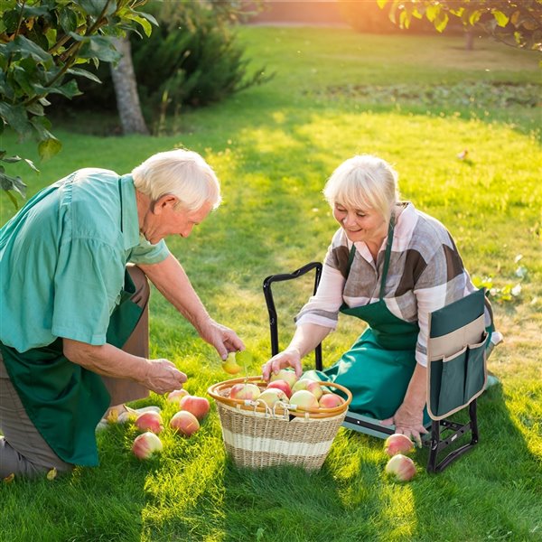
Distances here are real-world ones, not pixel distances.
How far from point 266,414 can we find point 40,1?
1643 millimetres

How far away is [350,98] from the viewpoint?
15281 millimetres

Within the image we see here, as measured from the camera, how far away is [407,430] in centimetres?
365

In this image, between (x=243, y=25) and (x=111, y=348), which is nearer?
(x=111, y=348)

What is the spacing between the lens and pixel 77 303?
295cm

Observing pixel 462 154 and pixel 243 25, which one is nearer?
pixel 462 154

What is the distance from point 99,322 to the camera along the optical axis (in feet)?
9.73

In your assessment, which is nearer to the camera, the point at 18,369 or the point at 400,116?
the point at 18,369

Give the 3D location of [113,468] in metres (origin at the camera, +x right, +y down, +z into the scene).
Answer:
(-0.64, 0.80, 3.39)

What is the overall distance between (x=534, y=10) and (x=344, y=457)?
2.21m

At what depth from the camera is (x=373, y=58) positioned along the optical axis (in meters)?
20.8

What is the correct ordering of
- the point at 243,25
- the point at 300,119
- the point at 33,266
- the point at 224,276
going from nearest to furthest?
the point at 33,266, the point at 224,276, the point at 300,119, the point at 243,25

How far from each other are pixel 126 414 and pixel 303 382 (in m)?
0.91

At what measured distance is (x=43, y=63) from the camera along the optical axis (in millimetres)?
1941

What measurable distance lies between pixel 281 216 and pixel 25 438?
15.2ft

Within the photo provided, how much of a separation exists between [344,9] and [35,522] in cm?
2494

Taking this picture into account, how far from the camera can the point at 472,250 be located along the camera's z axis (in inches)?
259

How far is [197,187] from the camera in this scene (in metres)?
3.05

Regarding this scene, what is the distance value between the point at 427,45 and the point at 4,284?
20.6m

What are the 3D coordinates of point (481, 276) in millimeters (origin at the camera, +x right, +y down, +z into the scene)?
(1507, 42, 6008)

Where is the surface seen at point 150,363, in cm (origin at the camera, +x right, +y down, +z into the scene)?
(-45, 35, 313)

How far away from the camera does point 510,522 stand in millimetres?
3062

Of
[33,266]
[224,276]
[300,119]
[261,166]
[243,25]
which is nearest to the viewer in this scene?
[33,266]
